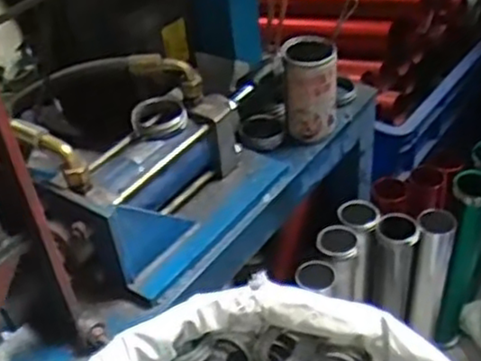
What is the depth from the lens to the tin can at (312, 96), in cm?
82.0
